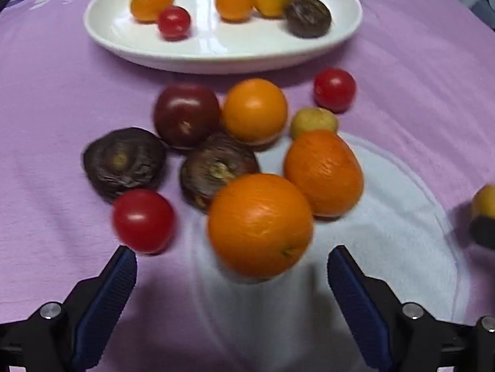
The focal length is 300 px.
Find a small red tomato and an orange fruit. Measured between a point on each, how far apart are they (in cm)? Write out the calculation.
Small red tomato: at (142, 217), depth ≈ 12.8 cm
Orange fruit: at (260, 219), depth ≈ 11.3 cm
Difference in the image plane ≈ 5.1 cm
Depth difference = 12.8 − 11.3 = 1.5 cm
Distance = √(difference in the image plane² + depth difference²) = √(5.1² + 1.5²) = 5.3 cm
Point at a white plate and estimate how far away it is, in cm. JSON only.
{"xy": [188, 54], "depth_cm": 16.8}
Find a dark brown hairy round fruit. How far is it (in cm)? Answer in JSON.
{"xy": [126, 159], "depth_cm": 14.9}
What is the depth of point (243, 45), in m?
0.225
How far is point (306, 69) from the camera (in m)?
0.219
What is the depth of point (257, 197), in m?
0.116
